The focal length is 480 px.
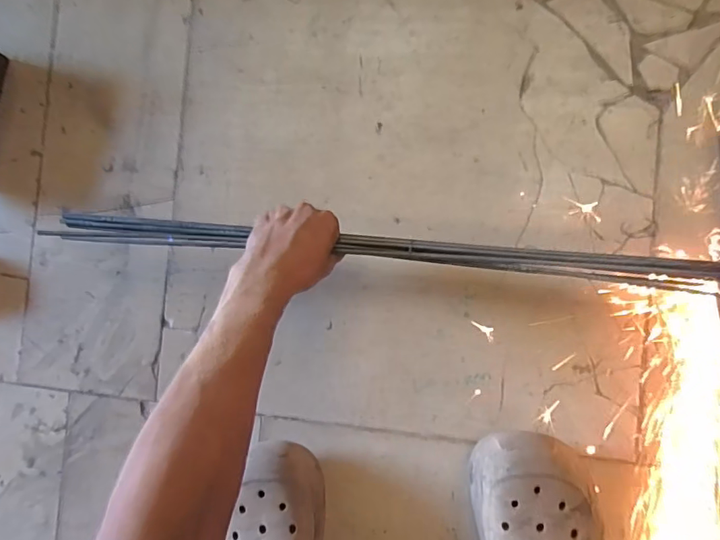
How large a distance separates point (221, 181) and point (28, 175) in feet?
0.836

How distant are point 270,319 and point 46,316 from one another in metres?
0.368

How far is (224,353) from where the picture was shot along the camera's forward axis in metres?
0.322

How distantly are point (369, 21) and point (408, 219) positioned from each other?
231 millimetres

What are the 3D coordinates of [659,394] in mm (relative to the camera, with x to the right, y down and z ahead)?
(292, 123, 495)

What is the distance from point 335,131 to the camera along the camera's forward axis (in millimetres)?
548

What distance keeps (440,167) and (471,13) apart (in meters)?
0.172

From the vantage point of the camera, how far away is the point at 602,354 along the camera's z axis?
0.514 metres

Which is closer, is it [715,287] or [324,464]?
[715,287]

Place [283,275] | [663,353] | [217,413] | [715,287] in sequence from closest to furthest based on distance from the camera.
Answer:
[217,413] → [283,275] → [715,287] → [663,353]

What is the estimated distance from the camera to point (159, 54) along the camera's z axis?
56.6 cm

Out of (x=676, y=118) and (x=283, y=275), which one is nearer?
(x=283, y=275)

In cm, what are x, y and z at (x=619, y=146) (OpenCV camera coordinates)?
(26.9, -12.8, 53.0)

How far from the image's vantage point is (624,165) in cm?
53.0

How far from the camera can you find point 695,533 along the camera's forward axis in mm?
489

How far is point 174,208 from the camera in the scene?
1.800 ft

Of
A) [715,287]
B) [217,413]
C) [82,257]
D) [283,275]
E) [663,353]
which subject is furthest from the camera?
[82,257]

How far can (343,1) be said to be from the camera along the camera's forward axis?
558mm

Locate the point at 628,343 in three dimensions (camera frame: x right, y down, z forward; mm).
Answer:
(270, 75, 509)

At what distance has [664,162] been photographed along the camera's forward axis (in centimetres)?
52.7

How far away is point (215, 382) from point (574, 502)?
1.138ft

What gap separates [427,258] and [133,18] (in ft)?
1.524

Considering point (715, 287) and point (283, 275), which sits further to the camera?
point (715, 287)
